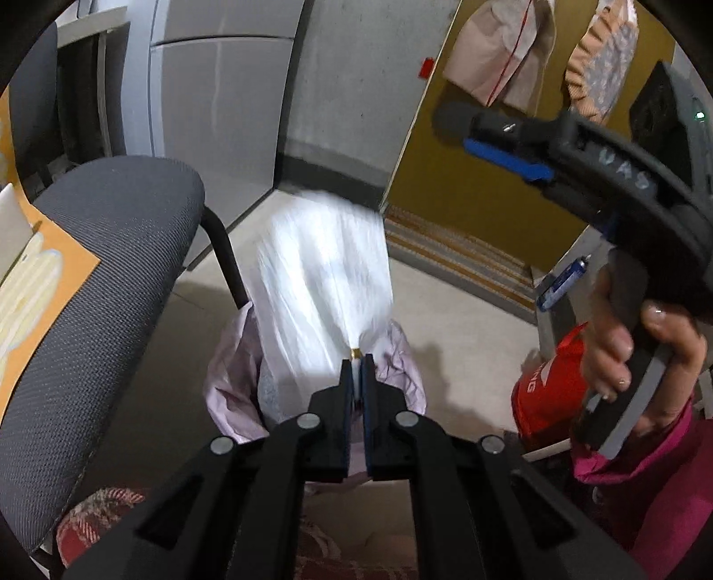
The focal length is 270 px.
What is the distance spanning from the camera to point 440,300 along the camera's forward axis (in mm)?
847

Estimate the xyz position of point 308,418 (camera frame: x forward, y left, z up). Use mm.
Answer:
(76, 14, -35)

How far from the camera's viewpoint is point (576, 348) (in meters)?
0.496

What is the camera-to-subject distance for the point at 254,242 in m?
0.807

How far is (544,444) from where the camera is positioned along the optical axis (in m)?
0.513

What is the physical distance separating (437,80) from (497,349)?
2.752ft

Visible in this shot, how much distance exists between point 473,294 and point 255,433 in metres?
0.852

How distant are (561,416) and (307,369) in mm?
668

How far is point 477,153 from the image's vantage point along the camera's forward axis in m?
0.146

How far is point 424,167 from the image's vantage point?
0.805 m

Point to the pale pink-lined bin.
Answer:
(401, 370)

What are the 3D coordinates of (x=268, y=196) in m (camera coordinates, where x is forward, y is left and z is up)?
(0.963, 0.336, 0.398)

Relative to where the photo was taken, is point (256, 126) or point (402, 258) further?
point (402, 258)

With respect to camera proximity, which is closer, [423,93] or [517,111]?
[517,111]

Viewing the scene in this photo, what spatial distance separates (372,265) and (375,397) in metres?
0.061

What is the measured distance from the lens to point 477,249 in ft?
3.290

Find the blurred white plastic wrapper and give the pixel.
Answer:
(321,276)

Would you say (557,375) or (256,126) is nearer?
(557,375)

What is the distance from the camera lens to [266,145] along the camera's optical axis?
779 mm
